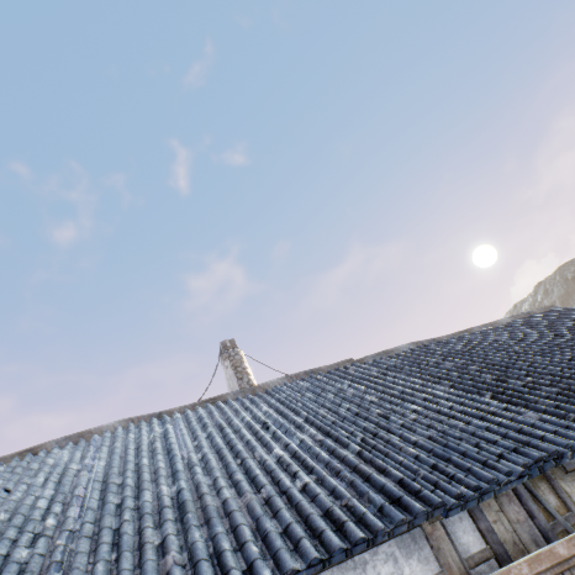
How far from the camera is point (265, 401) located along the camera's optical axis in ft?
21.4

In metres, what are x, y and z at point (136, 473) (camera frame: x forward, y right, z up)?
(4.56, -1.84, -2.30)

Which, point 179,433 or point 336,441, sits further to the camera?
point 179,433

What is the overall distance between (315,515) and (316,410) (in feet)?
8.17

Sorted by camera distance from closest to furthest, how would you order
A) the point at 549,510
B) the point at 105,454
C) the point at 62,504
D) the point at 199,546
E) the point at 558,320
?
the point at 199,546 < the point at 549,510 < the point at 62,504 < the point at 105,454 < the point at 558,320

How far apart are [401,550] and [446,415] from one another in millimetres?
1825

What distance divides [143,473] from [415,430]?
10.5 ft

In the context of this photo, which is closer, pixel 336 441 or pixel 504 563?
pixel 504 563

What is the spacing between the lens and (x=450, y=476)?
334 centimetres

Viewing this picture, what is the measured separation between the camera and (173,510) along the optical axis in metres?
3.60

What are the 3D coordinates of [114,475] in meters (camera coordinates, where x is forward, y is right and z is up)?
(4.49, -2.08, -2.30)

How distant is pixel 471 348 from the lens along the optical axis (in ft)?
24.6

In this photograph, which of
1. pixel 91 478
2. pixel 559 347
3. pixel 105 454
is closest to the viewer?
pixel 91 478

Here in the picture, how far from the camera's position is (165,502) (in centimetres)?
366

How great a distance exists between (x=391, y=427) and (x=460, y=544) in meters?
1.37

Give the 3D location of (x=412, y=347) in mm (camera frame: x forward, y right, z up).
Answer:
(8432, 2695, -1390)

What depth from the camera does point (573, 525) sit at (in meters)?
3.64

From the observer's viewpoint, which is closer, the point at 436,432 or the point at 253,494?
the point at 253,494

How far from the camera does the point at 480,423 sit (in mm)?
4216

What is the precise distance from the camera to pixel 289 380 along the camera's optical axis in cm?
741

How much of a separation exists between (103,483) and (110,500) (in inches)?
25.7

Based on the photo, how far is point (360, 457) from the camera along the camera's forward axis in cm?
402

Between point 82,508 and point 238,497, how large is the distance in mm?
1752
